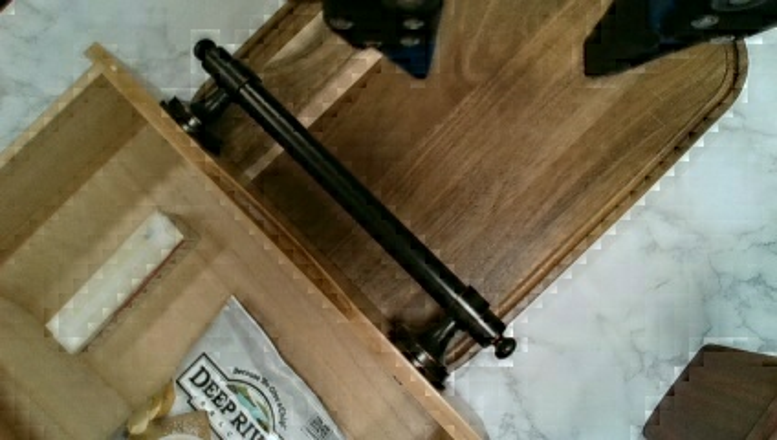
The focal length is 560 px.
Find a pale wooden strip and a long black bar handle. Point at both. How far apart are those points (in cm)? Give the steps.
Pale wooden strip: pixel (114, 279), depth ~ 40.0 cm
Long black bar handle: pixel (358, 197), depth ~ 37.8 cm
Difference across the image ~ 18.2 cm
Depth difference = 40.0 - 37.8 = 2.2 cm
Straight-line distance = sqrt(difference across the image**2 + depth difference**2) = sqrt(18.2**2 + 2.2**2) = 18.3 cm
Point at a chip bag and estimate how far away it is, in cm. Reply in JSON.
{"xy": [251, 400], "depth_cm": 39.4}
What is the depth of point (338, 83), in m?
0.463
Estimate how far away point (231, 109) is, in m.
0.460
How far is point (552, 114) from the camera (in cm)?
44.8
